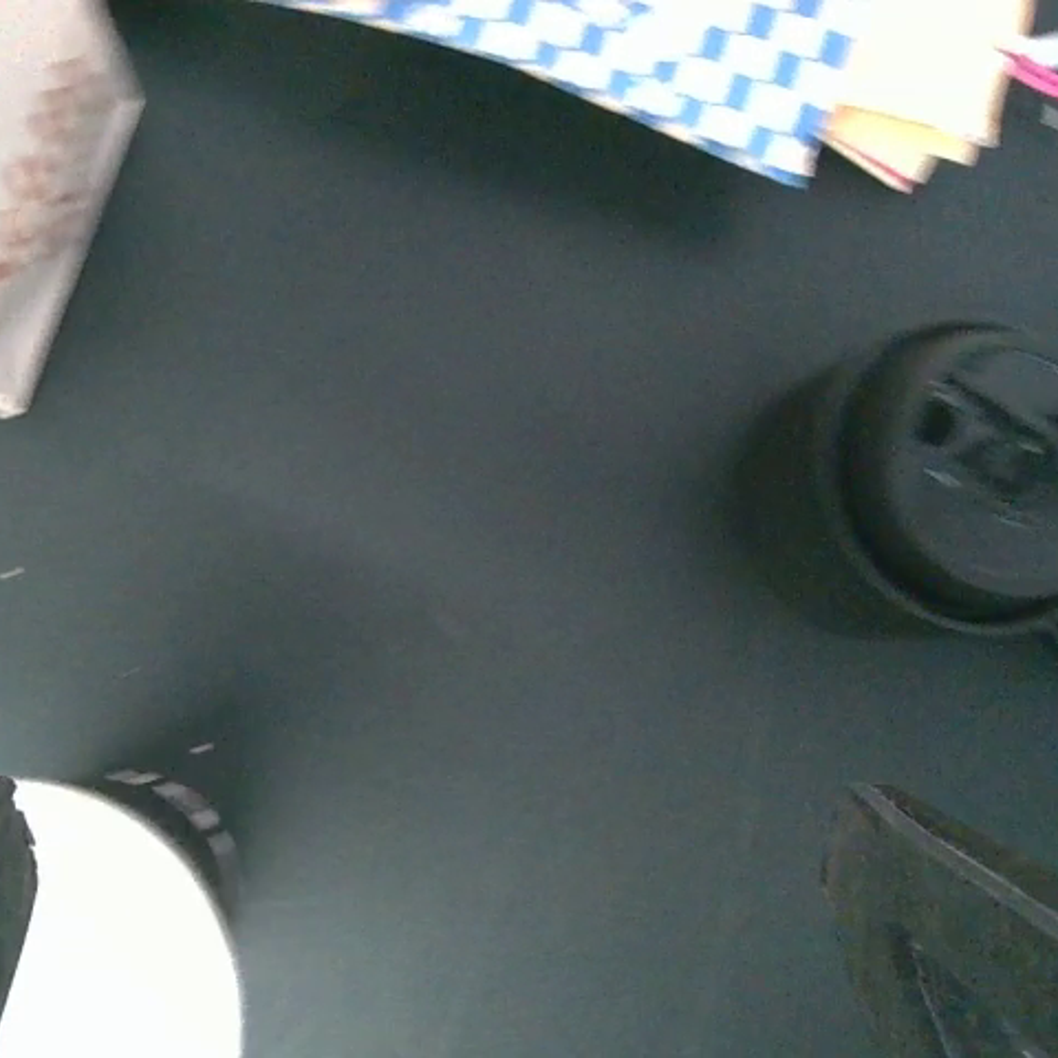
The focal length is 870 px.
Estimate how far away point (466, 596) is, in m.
0.270
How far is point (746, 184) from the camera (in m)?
0.295
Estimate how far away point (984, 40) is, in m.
0.277
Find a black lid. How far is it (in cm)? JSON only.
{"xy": [975, 474], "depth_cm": 21.9}
